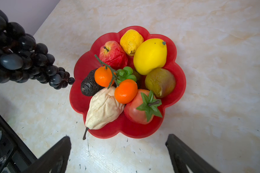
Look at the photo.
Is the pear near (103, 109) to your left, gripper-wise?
Yes.
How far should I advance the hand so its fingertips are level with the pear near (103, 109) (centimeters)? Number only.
8.3
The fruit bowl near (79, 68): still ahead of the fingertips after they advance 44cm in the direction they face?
No.
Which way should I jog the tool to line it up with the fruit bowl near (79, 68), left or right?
left
